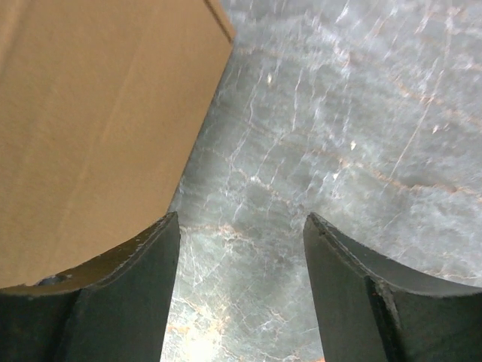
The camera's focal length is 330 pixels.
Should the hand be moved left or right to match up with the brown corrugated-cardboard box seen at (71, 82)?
left
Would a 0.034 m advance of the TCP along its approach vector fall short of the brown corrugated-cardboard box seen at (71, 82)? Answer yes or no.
no
